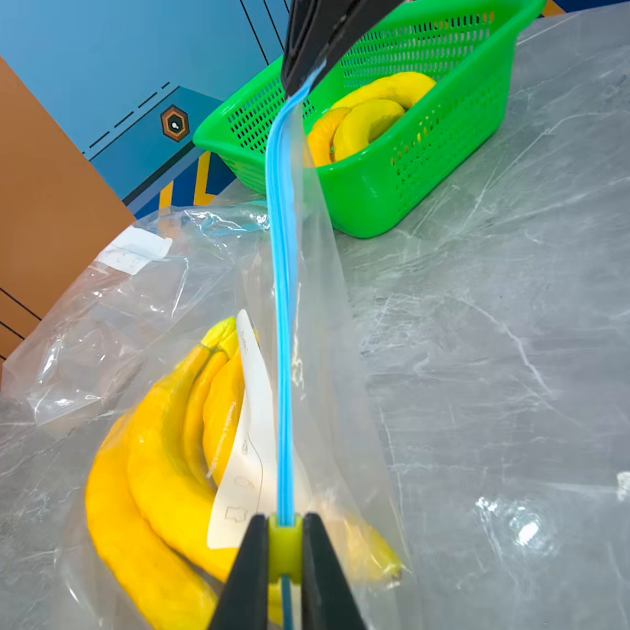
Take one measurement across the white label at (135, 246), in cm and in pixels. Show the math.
Actual span ≈ 4.8 cm
Opposite edges: (126, 272), (142, 229)
Apparent span = √((142 - 126)² + (272 - 229)²) = 46 px
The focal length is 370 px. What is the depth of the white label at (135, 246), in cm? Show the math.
Distance from the camera = focal length · actual span / apparent span = 370 · 4.8 / 46 = 38.6 cm
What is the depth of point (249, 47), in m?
0.583
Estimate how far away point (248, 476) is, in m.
0.191
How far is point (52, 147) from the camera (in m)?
0.493
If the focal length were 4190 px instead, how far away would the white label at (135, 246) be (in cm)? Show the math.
Distance from the camera = focal length · actual span / apparent span = 4190 · 4.8 / 46 = 437.2 cm
